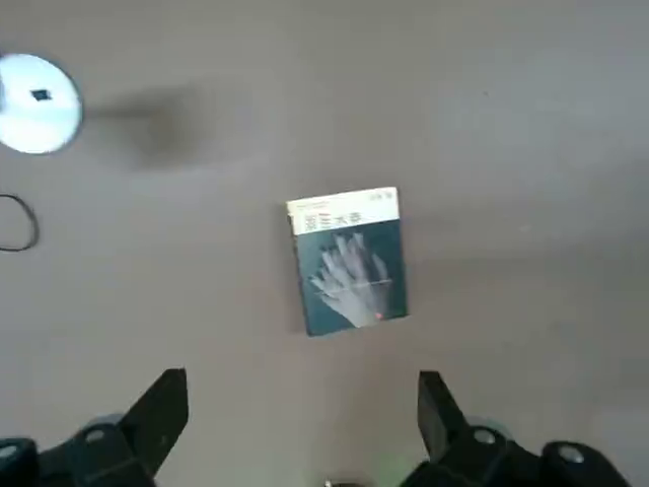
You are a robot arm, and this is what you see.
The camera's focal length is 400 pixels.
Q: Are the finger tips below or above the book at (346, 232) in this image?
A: below
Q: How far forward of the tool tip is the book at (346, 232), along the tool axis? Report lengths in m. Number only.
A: 0.444
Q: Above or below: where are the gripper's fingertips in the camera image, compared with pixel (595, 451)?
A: above
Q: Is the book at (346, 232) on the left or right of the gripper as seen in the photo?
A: right
